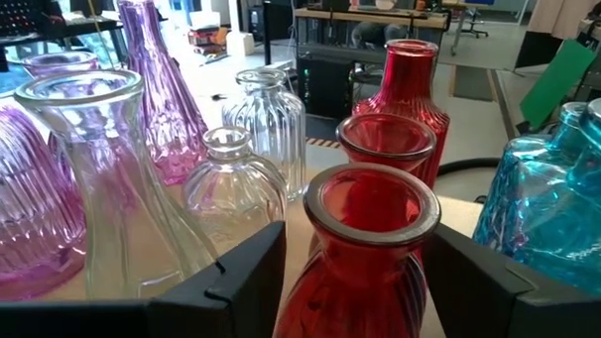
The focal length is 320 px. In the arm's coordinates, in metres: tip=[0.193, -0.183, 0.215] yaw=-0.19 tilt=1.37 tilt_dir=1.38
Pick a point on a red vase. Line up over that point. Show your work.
Red vase: pixel (402, 99)
Going straight down, the gripper lands at: (355, 233)
Gap right in the picture ≈ 0.033 m
Gap up in the picture ≈ 0.096 m
Picture right, in the arm's axes = (cos(yaw), sin(yaw)) = (cos(-0.19), sin(-0.19)) = (0.982, -0.189)
Picture up, in the arm's axes = (-sin(yaw), cos(yaw)) = (0.189, 0.982)
Move = gap right · picture right + gap up · picture up = 0.033 · (0.982, -0.189) + 0.096 · (0.189, 0.982) = (0.051, 0.088) m
Goal = tip + move = (0.193, -0.183) + (0.051, 0.088) = (0.244, -0.095) m
Distance to move = √(0.051² + 0.088²) = 0.102 m
Lined up before the move (within 0.02 m)? 0.102 ≥ 0.02, so no
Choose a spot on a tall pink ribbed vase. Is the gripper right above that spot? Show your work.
Tall pink ribbed vase: pixel (171, 119)
Going straight down, the gripper lands at: (355, 233)
Gap right in the picture ≈ -0.139 m
Gap up in the picture ≈ 0.171 m
Picture right, in the arm's axes = (cos(yaw), sin(yaw)) = (cos(-0.19), sin(-0.19)) = (0.982, -0.189)
Picture up, in the arm's axes = (-sin(yaw), cos(yaw)) = (0.189, 0.982)
Move = gap right · picture right + gap up · picture up = -0.139 · (0.982, -0.189) + 0.171 · (0.189, 0.982) = (-0.104, 0.194) m
Goal = tip + move = (0.193, -0.183) + (-0.104, 0.194) = (0.089, 0.011) m
Distance to move = √((-0.104)² + 0.194²) = 0.220 m
Lined up (within 0.02 m)? 0.220 ≥ 0.02, so no
